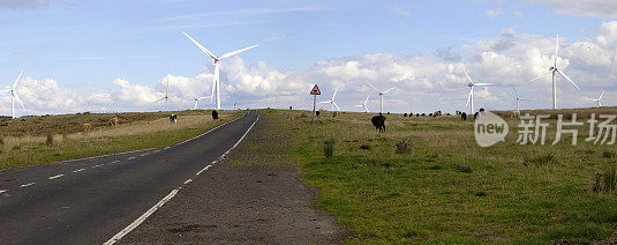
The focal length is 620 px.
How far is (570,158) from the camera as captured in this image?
978 inches

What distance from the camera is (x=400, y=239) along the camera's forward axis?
10.5 metres

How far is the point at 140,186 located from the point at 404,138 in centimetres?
2189

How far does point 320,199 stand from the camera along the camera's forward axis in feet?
50.9

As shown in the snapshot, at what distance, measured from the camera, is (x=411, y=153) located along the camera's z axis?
26.3m

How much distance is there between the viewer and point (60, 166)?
24929 millimetres

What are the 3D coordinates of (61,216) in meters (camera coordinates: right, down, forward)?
(-5.30, 2.02, 13.07)

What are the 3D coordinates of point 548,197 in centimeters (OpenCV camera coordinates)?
(543, 169, 1452)

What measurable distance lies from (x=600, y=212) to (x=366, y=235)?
4715mm

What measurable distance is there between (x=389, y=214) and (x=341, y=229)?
1.80 m

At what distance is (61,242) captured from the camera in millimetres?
10493

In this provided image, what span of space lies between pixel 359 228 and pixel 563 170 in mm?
11328

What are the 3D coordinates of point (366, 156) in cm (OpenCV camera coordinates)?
(227, 135, 2487)

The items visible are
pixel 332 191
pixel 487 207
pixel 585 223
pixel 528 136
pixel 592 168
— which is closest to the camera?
pixel 585 223

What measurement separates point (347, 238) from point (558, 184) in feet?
27.2

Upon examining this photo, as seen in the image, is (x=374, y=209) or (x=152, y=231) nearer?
(x=152, y=231)

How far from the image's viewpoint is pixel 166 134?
170 feet

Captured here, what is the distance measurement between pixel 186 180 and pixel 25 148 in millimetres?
21023

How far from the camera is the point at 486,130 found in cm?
4776

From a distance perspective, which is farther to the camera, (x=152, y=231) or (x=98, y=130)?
(x=98, y=130)

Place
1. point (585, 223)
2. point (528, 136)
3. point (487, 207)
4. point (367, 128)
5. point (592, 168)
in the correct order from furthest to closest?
point (367, 128) > point (528, 136) > point (592, 168) > point (487, 207) > point (585, 223)

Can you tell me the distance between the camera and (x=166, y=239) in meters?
10.7

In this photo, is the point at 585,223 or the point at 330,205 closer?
the point at 585,223
